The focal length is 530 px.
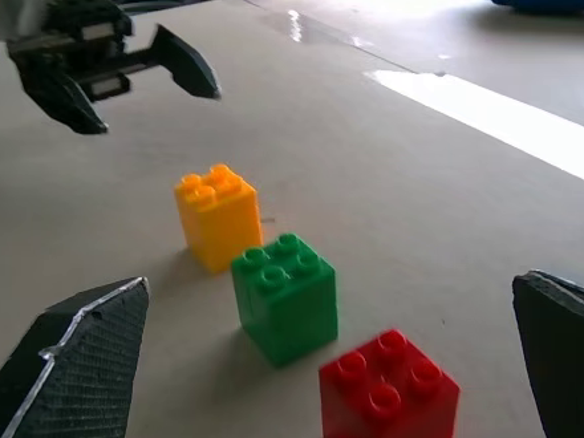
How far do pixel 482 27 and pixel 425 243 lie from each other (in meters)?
0.387

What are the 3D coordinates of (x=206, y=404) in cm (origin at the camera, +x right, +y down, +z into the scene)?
(-3.2, 6.8, 19.3)

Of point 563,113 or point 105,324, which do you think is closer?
point 105,324

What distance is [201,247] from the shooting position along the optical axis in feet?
0.838

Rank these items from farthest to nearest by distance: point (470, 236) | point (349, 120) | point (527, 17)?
point (527, 17), point (349, 120), point (470, 236)

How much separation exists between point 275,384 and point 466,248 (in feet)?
0.385

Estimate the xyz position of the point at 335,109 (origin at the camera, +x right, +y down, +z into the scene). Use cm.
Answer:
(3.3, -8.4, 41.1)

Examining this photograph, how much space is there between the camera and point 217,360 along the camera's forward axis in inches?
8.29

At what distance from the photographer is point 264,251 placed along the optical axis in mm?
207

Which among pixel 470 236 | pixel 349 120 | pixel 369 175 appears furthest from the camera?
pixel 349 120

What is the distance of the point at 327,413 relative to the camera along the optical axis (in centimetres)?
16.7

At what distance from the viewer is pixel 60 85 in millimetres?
300

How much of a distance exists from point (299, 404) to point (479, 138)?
0.233 meters

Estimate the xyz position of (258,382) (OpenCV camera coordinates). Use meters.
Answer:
(-0.013, 0.063, 0.200)

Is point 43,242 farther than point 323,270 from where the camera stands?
Yes

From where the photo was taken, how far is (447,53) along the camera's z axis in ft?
1.630

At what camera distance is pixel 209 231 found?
246 mm

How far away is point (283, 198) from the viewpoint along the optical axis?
0.308 metres

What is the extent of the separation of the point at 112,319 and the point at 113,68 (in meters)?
0.285

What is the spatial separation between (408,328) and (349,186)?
118 mm

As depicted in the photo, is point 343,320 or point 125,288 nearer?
point 125,288

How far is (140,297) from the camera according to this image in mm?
99

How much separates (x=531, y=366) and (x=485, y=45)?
0.478m
